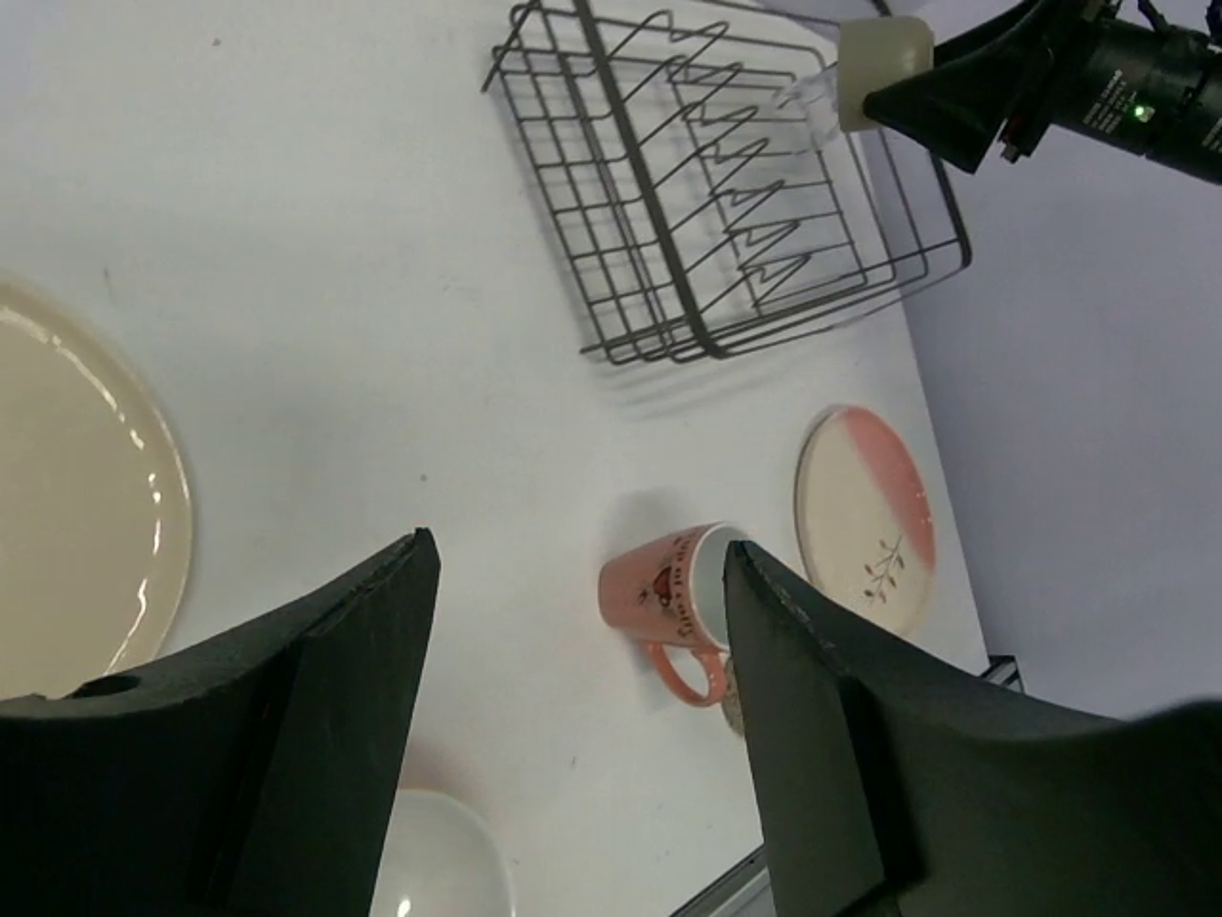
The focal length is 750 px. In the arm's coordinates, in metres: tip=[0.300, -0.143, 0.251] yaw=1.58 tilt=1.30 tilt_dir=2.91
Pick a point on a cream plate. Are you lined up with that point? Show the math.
Cream plate: at (96, 505)
Where the gripper would land, going straight down: (237, 635)
Error right in the image ≈ -0.063 m
Error up in the image ≈ 0.045 m
Image right, in the arm's axes = (cos(yaw), sin(yaw)) = (cos(1.58), sin(1.58)) = (-0.009, 1.000)
Image up, in the arm's axes = (-sin(yaw), cos(yaw)) = (-1.000, -0.009)
Move = error right * image right + error up * image up = -0.063 * (-0.009, 1.000) + 0.045 * (-1.000, -0.009) = (-0.044, -0.063) m
Goal = tip + move = (0.300, -0.143) + (-0.044, -0.063) = (0.256, -0.206) m
Distance to move = sqrt((-0.044)^2 + (-0.063)^2) = 0.077 m
Lined up (within 0.02 m)? 0.077 >= 0.02, so no
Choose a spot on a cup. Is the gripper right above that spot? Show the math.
Cup: at (659, 591)
Where the gripper would land, going straight down: (237, 635)
Error right in the image ≈ 0.189 m
Error up in the image ≈ 0.034 m
Image right, in the arm's axes = (cos(yaw), sin(yaw)) = (cos(1.58), sin(1.58)) = (-0.009, 1.000)
Image up, in the arm's axes = (-sin(yaw), cos(yaw)) = (-1.000, -0.009)
Move = error right * image right + error up * image up = 0.189 * (-0.009, 1.000) + 0.034 * (-1.000, -0.009) = (-0.036, 0.189) m
Goal = tip + move = (0.300, -0.143) + (-0.036, 0.189) = (0.264, 0.046) m
Distance to move = sqrt((-0.036)^2 + 0.189^2) = 0.192 m
Lined up (within 0.02 m)? 0.192 >= 0.02, so no
